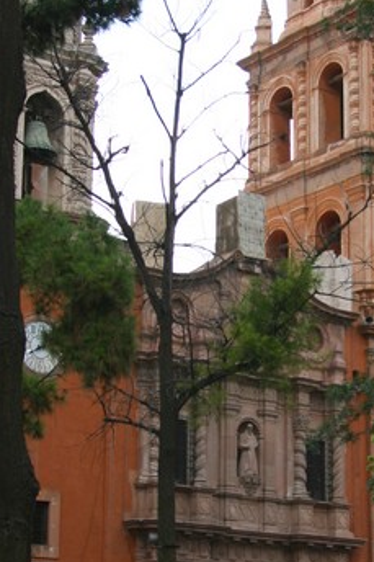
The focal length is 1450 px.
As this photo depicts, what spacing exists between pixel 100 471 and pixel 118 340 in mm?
9002

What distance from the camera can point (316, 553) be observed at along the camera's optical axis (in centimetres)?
3219

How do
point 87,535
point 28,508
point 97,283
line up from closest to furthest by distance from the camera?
point 28,508
point 97,283
point 87,535

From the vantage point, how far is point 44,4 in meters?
20.6

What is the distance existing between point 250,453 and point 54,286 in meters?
12.4

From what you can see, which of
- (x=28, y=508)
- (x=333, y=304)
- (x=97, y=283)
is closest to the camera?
(x=28, y=508)

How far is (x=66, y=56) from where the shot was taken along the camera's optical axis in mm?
29601

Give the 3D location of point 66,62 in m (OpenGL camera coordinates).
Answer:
(-2.15, 3.88, -26.10)

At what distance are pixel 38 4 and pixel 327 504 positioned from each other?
51.9 ft

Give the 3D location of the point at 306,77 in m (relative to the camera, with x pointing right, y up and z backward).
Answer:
(3.25, 5.53, -39.60)

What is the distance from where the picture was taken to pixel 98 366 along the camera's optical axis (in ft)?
68.7

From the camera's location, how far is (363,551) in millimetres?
33444

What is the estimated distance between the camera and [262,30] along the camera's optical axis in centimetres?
4207

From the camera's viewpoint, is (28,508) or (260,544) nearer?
(28,508)

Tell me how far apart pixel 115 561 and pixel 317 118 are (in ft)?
48.8

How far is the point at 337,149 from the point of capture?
37.7 m

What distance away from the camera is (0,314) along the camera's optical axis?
8.12 metres

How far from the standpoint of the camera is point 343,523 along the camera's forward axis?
32.9m

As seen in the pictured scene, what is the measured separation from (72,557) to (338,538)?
22.7 feet

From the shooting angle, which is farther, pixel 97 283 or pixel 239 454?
pixel 239 454

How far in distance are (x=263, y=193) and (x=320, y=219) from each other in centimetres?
280

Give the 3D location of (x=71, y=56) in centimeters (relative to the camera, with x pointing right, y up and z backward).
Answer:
(-219, 425, -2776)

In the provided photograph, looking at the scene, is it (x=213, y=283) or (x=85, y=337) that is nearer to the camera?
(x=85, y=337)
